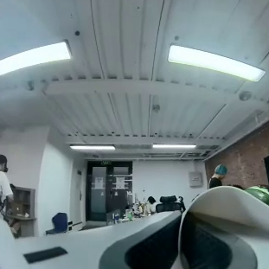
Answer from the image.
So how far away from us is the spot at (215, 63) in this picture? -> 111.6 centimetres
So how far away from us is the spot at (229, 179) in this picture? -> 283.0 centimetres
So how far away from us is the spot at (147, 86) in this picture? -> 193.3 centimetres
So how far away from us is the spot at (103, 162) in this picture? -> 516.6 centimetres
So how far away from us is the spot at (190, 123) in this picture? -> 292.5 centimetres
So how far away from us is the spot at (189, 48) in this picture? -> 106.6 centimetres
